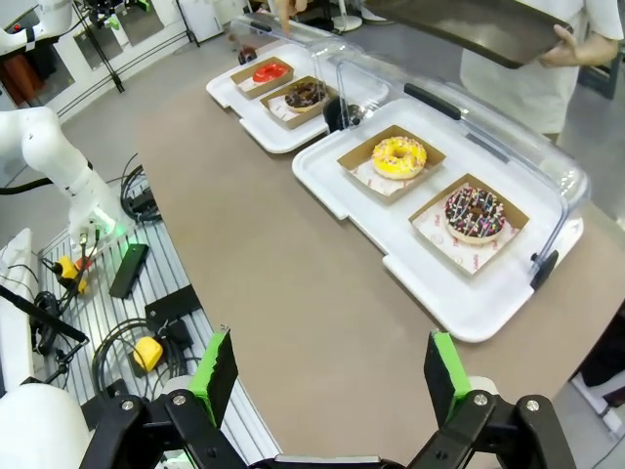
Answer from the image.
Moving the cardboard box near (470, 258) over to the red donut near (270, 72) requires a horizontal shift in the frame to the left.
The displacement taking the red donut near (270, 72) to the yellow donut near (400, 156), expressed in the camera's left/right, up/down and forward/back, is 26.8 cm right, 29.2 cm down and 25.3 cm back.
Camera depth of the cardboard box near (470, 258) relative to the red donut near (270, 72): closer.
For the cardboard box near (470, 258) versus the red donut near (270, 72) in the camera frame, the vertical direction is down.
